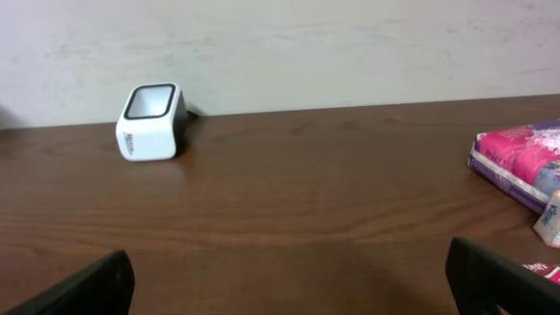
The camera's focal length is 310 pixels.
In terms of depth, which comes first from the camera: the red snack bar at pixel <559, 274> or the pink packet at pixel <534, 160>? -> the red snack bar
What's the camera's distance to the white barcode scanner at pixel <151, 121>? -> approx. 46.2cm
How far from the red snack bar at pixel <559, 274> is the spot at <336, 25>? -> approx. 43.9cm
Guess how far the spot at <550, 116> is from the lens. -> approx. 52.0cm
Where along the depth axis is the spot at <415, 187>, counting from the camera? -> approx. 38.7cm
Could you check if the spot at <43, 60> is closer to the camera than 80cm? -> yes
